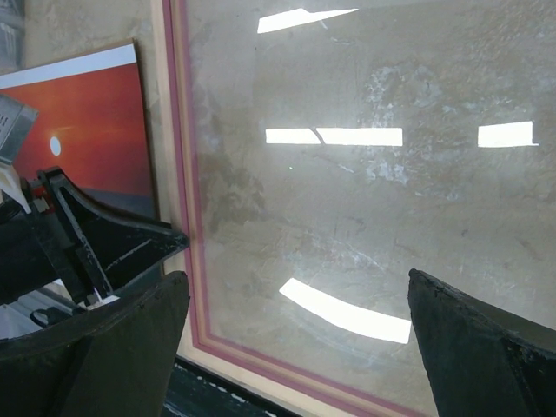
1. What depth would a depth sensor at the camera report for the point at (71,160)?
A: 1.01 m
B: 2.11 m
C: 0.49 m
C
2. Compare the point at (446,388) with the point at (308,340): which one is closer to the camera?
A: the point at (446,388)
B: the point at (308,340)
A
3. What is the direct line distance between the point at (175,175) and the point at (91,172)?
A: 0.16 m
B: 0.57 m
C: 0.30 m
A
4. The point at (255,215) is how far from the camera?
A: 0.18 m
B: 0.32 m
B
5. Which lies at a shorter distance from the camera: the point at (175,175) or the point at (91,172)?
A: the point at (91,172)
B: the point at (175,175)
B
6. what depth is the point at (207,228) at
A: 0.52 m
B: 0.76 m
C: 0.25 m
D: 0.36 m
D
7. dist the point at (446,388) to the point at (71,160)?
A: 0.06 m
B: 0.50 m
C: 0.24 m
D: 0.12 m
B
